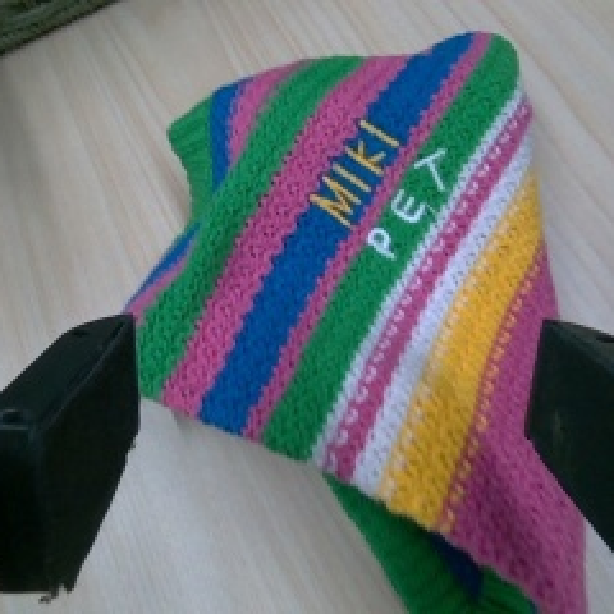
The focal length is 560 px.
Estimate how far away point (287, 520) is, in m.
0.178
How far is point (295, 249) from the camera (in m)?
0.162
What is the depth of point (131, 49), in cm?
26.3
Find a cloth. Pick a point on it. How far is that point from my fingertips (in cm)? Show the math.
Where the fingertips would meet: at (322, 339), depth ≈ 11.2 cm
Cloth: at (351, 257), depth ≈ 16.0 cm
Ahead = object depth - fingertip depth = 16.0 - 11.2 = 4.8 cm
Right of the fingertips ≈ 1.2 cm
Down from the fingertips ≈ -2.1 cm
Total distance = sqrt(ahead^2 + right^2 + down^2) = sqrt(4.8^2 + 1.2^2 + (-2.1)^2) = 5.4 cm
